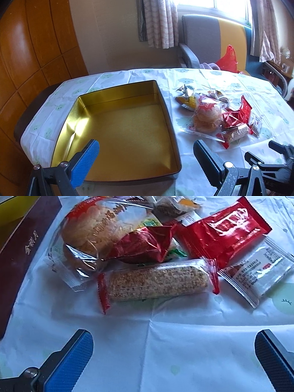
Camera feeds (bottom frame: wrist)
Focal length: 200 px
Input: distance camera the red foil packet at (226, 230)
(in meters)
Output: approx. 0.217 meters
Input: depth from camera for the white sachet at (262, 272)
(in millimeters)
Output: approx. 183 millimeters
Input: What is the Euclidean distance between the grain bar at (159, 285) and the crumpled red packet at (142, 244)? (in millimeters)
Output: approx. 38 millimeters
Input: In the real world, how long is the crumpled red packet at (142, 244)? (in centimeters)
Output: approx. 5.6 centimeters
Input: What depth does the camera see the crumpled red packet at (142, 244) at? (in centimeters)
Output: approx. 17.0 centimeters
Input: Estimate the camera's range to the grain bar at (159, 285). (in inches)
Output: approx. 6.7 inches
